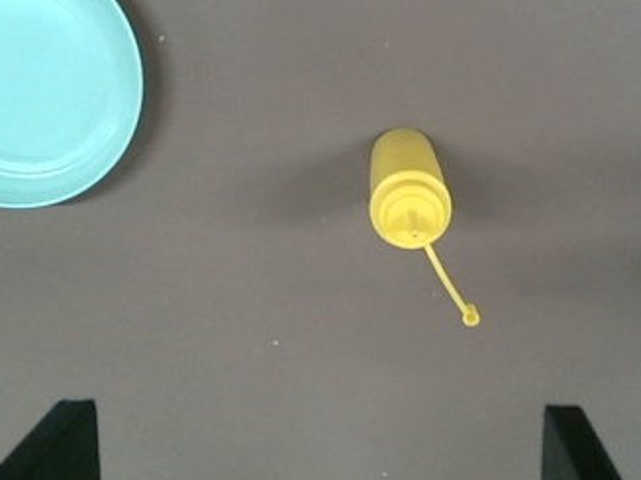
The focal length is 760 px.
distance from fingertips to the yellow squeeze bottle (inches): 11
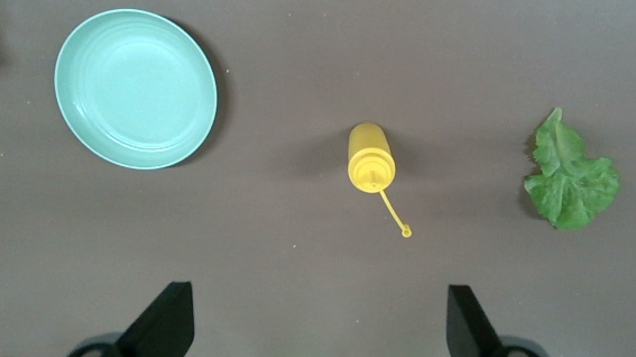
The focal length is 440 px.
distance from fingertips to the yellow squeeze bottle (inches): 10
